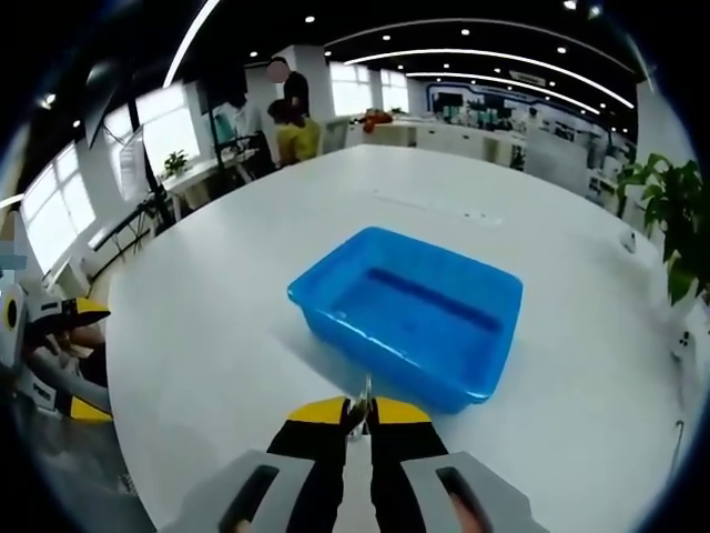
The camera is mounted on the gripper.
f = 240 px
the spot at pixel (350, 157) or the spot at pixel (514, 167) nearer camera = the spot at pixel (350, 157)
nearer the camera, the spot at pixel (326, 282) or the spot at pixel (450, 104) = the spot at pixel (326, 282)
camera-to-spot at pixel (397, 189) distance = 47.2 cm
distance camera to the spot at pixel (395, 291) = 23.9 cm
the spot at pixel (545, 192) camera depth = 48.8 cm
